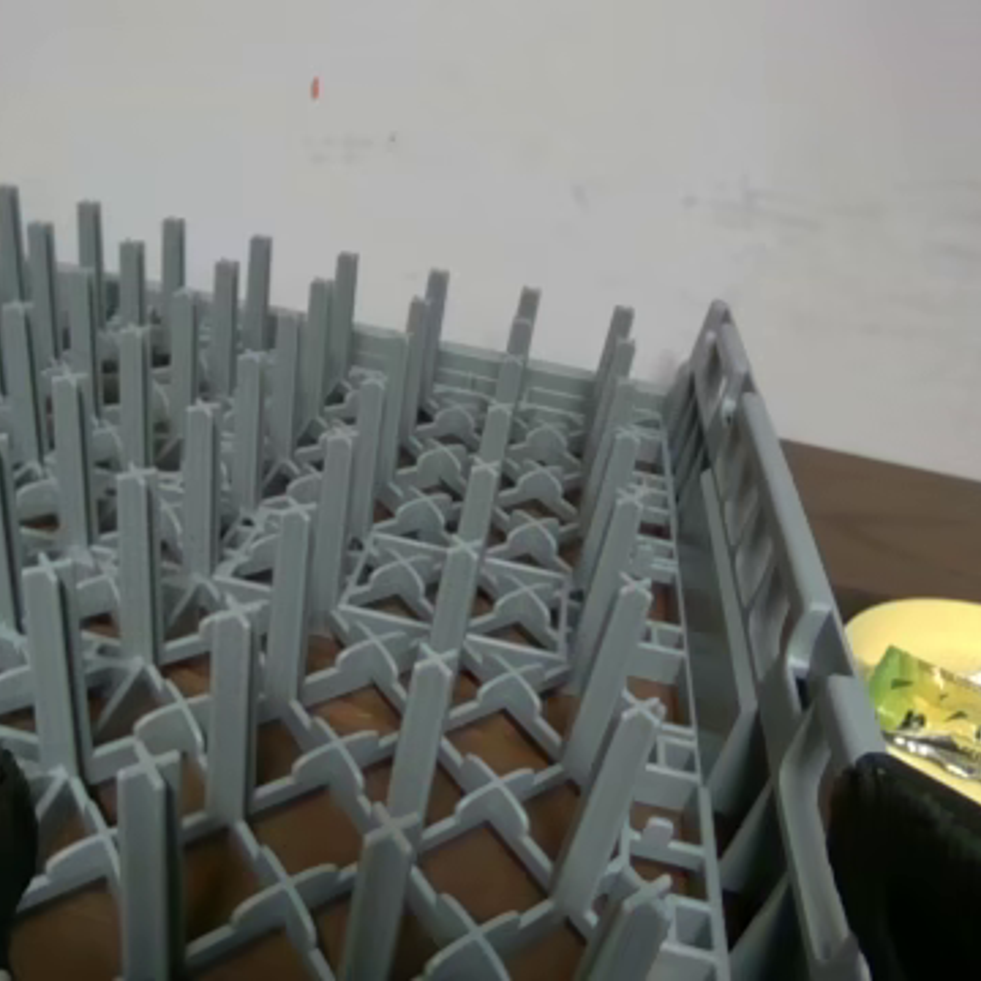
<question>Is the grey dish rack located at x=64, y=513 sitting left or right of the fingertips? Answer in JSON.</question>
<answer>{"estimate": "left"}</answer>
<question>remaining TCP advance to the grey dish rack located at x=64, y=513 in m? Answer in JSON.</question>
<answer>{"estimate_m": 0.254}</answer>
